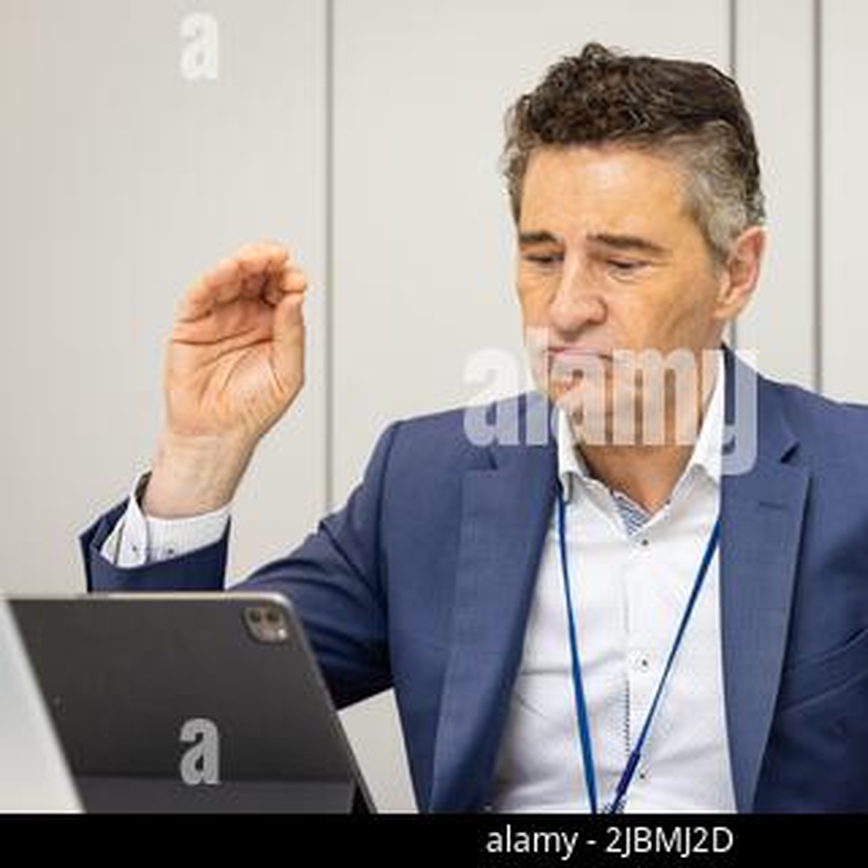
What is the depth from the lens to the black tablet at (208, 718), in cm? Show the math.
Edge pixels: (0, 714), (338, 714)
Actual span across the line of sight ≈ 19.3 cm
Span in pixels = 338 - 0 = 338 px
Focal length ≈ 2850 px
Distance from the camera = focal length * actual span / span in pixels = 2850 * 19.3 / 338 = 162.7 cm
